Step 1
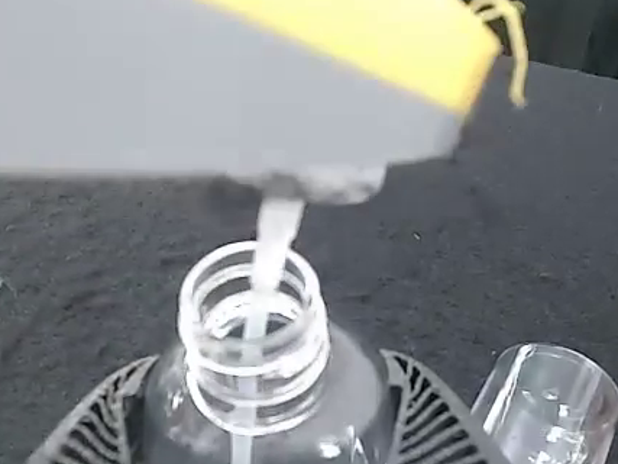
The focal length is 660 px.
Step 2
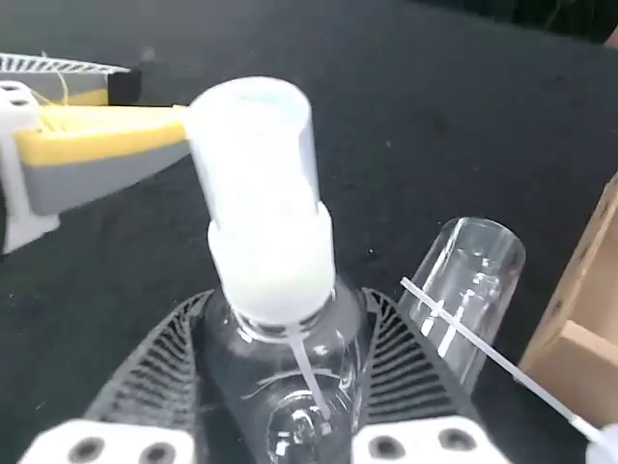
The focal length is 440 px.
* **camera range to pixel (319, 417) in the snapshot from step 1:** 0.104 m
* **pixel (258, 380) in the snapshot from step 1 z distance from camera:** 0.097 m
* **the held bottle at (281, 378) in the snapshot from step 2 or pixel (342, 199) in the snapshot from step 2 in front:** The held bottle at (281, 378) in the snapshot from step 2
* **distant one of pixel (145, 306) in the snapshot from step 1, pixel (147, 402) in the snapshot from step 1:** Pixel (145, 306) in the snapshot from step 1
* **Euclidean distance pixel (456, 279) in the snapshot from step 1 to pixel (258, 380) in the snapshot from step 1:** 0.191 m
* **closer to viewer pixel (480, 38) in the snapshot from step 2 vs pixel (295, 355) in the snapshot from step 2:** Pixel (295, 355) in the snapshot from step 2
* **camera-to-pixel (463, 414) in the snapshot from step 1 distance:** 0.103 m
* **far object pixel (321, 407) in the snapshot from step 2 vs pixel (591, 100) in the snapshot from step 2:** Pixel (591, 100) in the snapshot from step 2
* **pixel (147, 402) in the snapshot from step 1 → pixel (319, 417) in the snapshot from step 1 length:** 0.030 m
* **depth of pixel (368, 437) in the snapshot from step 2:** 0.076 m
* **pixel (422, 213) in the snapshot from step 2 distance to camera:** 0.247 m
